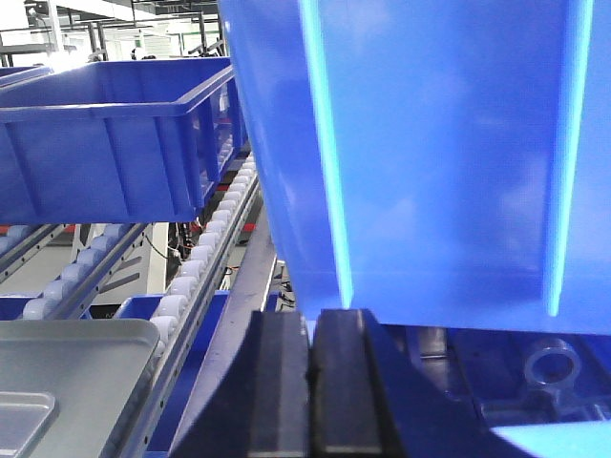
Operator: The large blue bin at (430, 143) — depth? Answer in millimeters.
Robot: That's 176 mm.
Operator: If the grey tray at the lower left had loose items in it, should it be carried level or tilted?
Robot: Level
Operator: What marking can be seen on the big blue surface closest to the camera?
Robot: Light blue stripes
Operator: Compared with the spot at (385, 322), is the spot at (64, 144) farther from the camera?
Robot: Yes.
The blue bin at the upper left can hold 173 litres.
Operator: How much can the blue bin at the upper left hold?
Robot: 173 litres
Operator: Please compare the spot at (459, 188) and the spot at (147, 205) and say which is nearer to the camera.
Robot: That's the spot at (459, 188).
Operator: Report the depth difference of the spot at (284, 210) with respect to the spot at (569, 119). Answer in millimeters.
Robot: By about 49 mm.
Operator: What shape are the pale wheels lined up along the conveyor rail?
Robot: Round
